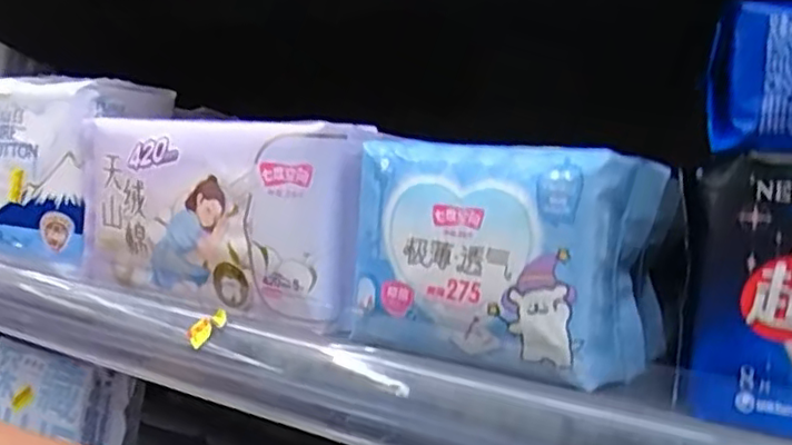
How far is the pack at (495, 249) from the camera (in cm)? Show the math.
Opposite edges: (358, 223), (670, 223)
Physical span ≈ 13.9 cm
Apparent span = 670 - 358 = 312 px
Focal length ≈ 700 px
Depth = focal length × physical span / apparent span = 700 × 13.9 / 312 = 31.2 cm
